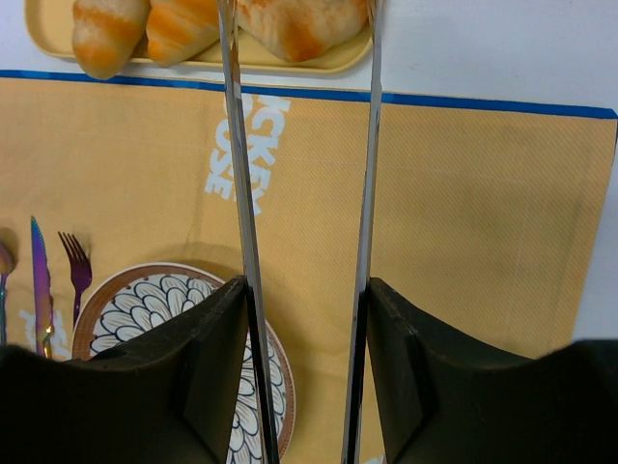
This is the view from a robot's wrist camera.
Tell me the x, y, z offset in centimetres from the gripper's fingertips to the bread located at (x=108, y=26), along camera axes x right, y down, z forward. -14.6, -17.2, 13.0
